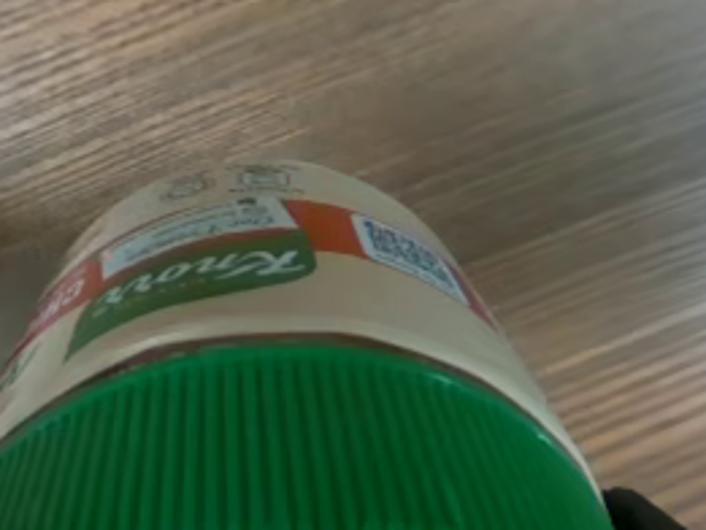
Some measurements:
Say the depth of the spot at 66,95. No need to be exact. Estimated at 21 centimetres.
